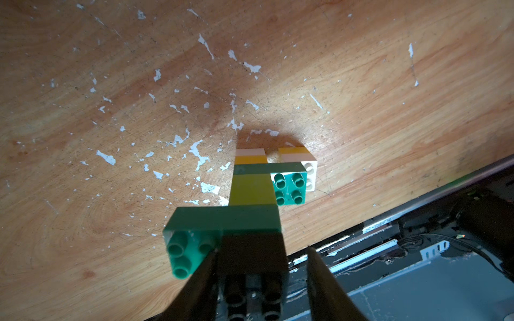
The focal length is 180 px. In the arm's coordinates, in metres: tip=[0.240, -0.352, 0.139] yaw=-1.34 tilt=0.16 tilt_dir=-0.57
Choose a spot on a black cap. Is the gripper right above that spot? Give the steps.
Black cap: at (251, 255)
Going straight down, the gripper lands at: (260, 258)
Gap right in the image ≈ -0.005 m
Gap up in the image ≈ 0.014 m
Image right, in the arm's axes = (cos(yaw), sin(yaw)) = (cos(-1.34), sin(-1.34)) = (0.229, -0.973)
Image up, in the arm's axes = (-sin(yaw), cos(yaw)) = (0.973, 0.229)
Move = gap right * image right + gap up * image up = -0.005 * (0.229, -0.973) + 0.014 * (0.973, 0.229) = (0.012, 0.008) m
Goal = tip + move = (0.240, -0.352) + (0.012, 0.008) = (0.252, -0.344) m
Distance to move = sqrt(0.012^2 + 0.008^2) = 0.014 m
Lined up (within 0.02 m)? 0.014 < 0.02, so yes
